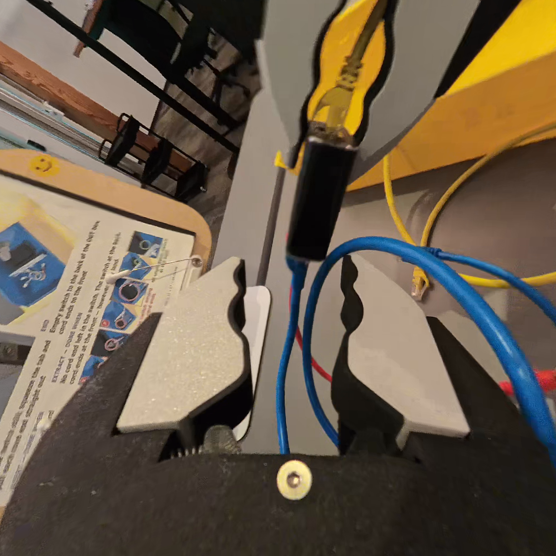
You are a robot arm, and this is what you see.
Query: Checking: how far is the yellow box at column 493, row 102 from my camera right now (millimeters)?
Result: 221
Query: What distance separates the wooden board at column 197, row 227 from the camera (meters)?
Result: 0.376
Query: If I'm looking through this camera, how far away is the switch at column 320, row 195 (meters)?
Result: 0.127
